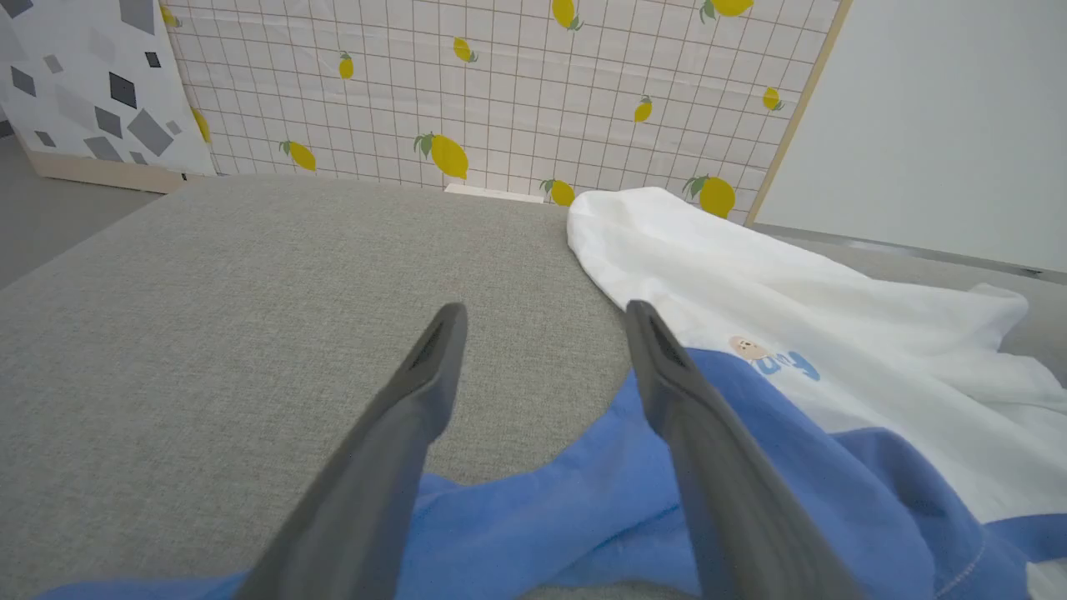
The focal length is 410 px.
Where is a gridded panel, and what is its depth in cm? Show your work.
Location: (501, 82)
Edges: (200, 112), (802, 112)
Span in the image = 802 − 200 = 602 px
Physical span ≈ 123.9 cm
Depth = focal length × physical span / span in the image = 410 × 123.9 / 602 = 84.4 cm
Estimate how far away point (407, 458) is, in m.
0.070
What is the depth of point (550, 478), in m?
0.162
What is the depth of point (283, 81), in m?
0.811
